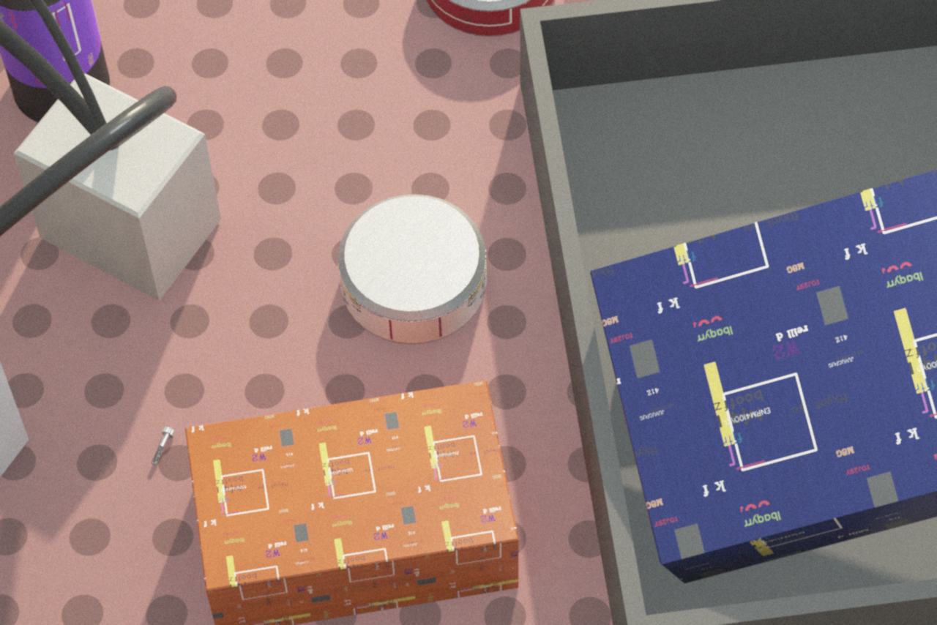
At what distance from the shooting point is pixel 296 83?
153.7cm

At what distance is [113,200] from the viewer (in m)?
1.384

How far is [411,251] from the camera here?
4.702 ft

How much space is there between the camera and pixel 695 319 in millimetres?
1310

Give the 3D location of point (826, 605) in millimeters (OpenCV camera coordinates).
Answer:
(182, 150, 1276)

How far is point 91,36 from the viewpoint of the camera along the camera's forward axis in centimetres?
147.9

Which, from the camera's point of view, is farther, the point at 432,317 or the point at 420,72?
the point at 420,72

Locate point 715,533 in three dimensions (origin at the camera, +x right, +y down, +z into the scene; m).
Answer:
(0.126, 0.113, 1.278)

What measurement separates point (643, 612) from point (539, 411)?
18.0cm

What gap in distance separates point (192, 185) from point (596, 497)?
293mm

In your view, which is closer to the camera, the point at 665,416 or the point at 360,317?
the point at 665,416

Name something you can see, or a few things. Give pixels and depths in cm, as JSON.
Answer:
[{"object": "bolt", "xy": [167, 435], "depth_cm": 141.0}, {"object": "box", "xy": [353, 507], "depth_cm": 132.1}]

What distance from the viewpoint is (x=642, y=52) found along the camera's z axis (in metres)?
1.505

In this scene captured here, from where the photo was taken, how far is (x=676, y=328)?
131.2cm

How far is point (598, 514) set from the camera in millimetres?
1360

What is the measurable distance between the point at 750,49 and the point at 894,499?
365 millimetres

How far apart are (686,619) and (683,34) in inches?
15.43
